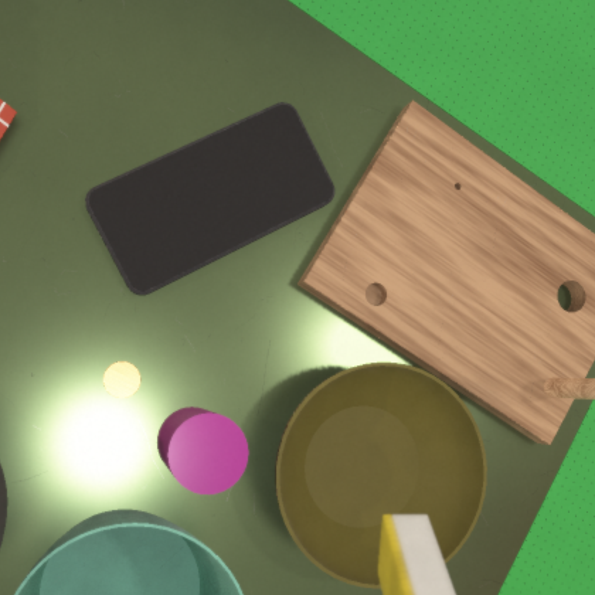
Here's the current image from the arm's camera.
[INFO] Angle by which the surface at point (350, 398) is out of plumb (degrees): 50
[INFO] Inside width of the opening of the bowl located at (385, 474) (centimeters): 12.6
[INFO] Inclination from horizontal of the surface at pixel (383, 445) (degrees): 0
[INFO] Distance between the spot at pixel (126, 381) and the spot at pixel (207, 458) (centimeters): 8.4
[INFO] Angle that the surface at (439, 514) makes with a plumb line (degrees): 40
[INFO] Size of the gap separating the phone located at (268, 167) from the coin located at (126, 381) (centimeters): 4.0
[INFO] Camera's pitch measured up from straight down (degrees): 17
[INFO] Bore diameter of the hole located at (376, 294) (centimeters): 1.4
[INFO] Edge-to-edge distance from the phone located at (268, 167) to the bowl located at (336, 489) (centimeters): 9.6
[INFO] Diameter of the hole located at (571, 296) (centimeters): 2.1
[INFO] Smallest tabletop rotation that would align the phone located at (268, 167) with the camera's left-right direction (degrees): 28
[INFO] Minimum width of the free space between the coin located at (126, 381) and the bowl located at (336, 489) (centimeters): 8.9
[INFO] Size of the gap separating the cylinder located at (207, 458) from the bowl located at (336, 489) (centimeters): 2.3
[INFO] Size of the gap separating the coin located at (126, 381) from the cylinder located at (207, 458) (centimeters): 2.4
